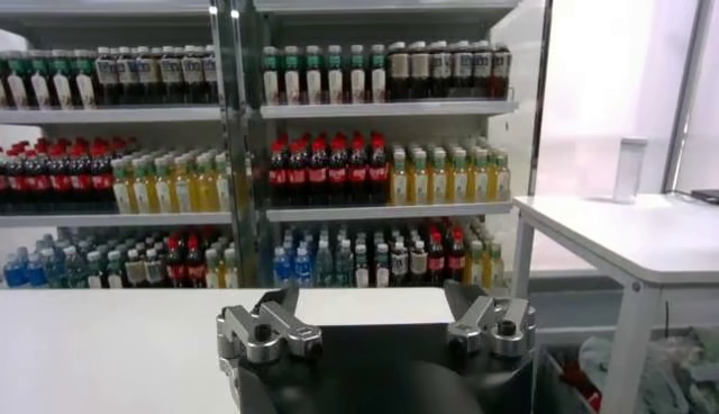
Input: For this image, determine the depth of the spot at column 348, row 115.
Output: Approximately 1.243 m
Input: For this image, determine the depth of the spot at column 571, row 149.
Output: Approximately 1.845 m
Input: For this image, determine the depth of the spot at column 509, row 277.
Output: Approximately 1.407 m
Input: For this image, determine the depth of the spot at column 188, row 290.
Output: Approximately 0.603 m
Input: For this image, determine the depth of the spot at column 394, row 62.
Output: Approximately 1.254 m
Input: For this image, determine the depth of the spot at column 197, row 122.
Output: Approximately 1.524 m
